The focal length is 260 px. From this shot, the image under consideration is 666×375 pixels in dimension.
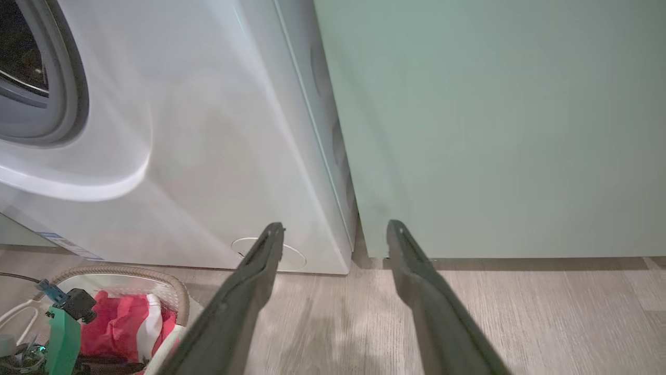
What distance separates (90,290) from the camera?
1.253 ft

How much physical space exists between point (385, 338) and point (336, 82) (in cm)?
34.9

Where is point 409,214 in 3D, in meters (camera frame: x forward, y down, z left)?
(0.263, 0.029, -0.079)

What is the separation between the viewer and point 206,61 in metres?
0.156

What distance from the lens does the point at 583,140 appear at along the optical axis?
17.2 cm

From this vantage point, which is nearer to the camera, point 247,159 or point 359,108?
point 359,108

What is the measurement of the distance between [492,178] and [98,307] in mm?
544

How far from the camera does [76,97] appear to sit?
21.8cm

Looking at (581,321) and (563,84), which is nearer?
(563,84)

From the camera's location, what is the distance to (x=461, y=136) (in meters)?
0.182

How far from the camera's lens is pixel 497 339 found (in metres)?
0.331

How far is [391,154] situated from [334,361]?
31.0cm

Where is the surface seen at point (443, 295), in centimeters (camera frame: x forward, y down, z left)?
(7.0, 3.0, -3.1)

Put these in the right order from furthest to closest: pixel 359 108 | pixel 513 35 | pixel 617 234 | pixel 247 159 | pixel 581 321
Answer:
pixel 581 321, pixel 617 234, pixel 247 159, pixel 359 108, pixel 513 35

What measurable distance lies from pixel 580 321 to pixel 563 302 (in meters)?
0.028

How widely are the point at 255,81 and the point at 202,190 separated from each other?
154 mm

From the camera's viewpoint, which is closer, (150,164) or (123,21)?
(123,21)

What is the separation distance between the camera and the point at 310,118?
8.16 inches

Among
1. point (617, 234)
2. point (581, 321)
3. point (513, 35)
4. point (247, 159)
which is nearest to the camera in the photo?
point (513, 35)

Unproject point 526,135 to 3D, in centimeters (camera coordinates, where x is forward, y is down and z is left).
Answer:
(17.5, -3.6, -13.5)

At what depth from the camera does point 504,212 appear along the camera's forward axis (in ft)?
0.798

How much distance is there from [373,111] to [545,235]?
0.240m

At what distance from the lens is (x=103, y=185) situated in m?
0.318
